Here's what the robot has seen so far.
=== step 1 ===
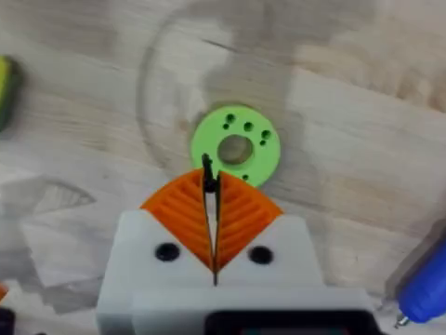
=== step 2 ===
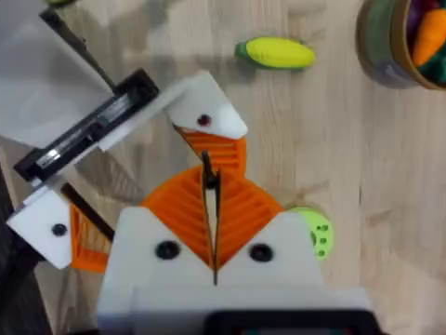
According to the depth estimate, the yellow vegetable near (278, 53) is 38 cm from the camera.
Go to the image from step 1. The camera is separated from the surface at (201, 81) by 33 cm.
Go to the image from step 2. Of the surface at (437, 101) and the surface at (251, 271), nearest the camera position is the surface at (251, 271).
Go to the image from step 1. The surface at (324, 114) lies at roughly 35 cm from the camera.
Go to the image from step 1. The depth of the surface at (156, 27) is 31 cm.
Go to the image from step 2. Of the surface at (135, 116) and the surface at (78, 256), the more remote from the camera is the surface at (78, 256).
